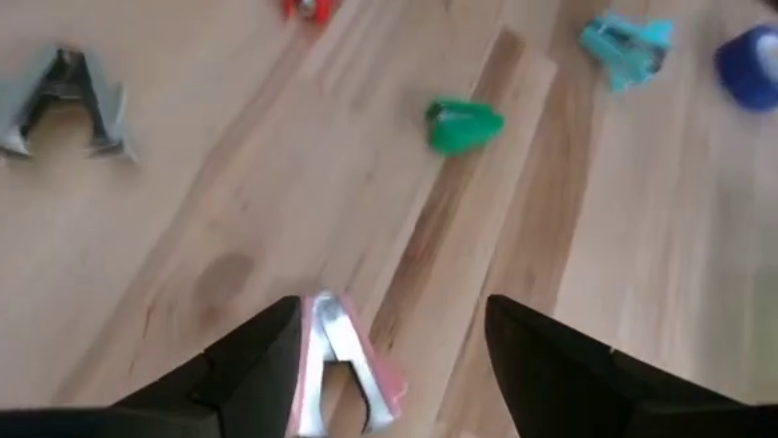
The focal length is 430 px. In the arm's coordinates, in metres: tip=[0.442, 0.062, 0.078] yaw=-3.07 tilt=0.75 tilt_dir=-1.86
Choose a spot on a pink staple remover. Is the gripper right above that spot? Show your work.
Pink staple remover: at (355, 347)
Spot straight below the gripper: (329, 340)
Offset right in the picture ≈ 0.012 m
Offset up in the picture ≈ -0.003 m
Picture right, in the arm's axes = (cos(yaw), sin(yaw)) = (cos(-3.07), sin(-3.07)) = (-0.997, -0.072)
Picture up, in the arm's axes = (-sin(yaw), cos(yaw)) = (0.072, -0.997)
Move = offset right · picture right + offset up · picture up = 0.012 · (-0.997, -0.072) + (-0.003) · (0.072, -0.997) = (-0.012, 0.002) m
Goal = tip + move = (0.442, 0.062) + (-0.012, 0.002) = (0.430, 0.064) m
Distance to move = √((-0.012)² + 0.002²) = 0.012 m
Lined up (within 0.02 m)? 0.012 < 0.02, so yes
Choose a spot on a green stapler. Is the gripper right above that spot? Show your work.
Green stapler: at (463, 124)
Spot straight below the gripper: (329, 340)
Offset right in the picture ≈ 0.064 m
Offset up in the picture ≈ 0.107 m
Picture right, in the arm's axes = (cos(yaw), sin(yaw)) = (cos(-3.07), sin(-3.07)) = (-0.997, -0.072)
Picture up, in the arm's axes = (-sin(yaw), cos(yaw)) = (0.072, -0.997)
Move = offset right · picture right + offset up · picture up = 0.064 · (-0.997, -0.072) + 0.107 · (0.072, -0.997) = (-0.056, -0.111) m
Goal = tip + move = (0.442, 0.062) + (-0.056, -0.111) = (0.386, -0.049) m
Distance to move = √((-0.056)² + (-0.111)²) = 0.124 m
Lined up (within 0.02 m)? 0.124 ≥ 0.02, so no
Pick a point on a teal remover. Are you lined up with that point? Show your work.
Teal remover: at (625, 46)
Spot straight below the gripper: (329, 340)
Offset right in the picture ≈ 0.188 m
Offset up in the picture ≈ 0.189 m
Picture right, in the arm's axes = (cos(yaw), sin(yaw)) = (cos(-3.07), sin(-3.07)) = (-0.997, -0.072)
Picture up, in the arm's axes = (-sin(yaw), cos(yaw)) = (0.072, -0.997)
Move = offset right · picture right + offset up · picture up = 0.188 · (-0.997, -0.072) + 0.189 · (0.072, -0.997) = (-0.174, -0.202) m
Goal = tip + move = (0.442, 0.062) + (-0.174, -0.202) = (0.268, -0.140) m
Distance to move = √((-0.174)² + (-0.202)²) = 0.267 m
Lined up (within 0.02 m)? 0.267 ≥ 0.02, so no
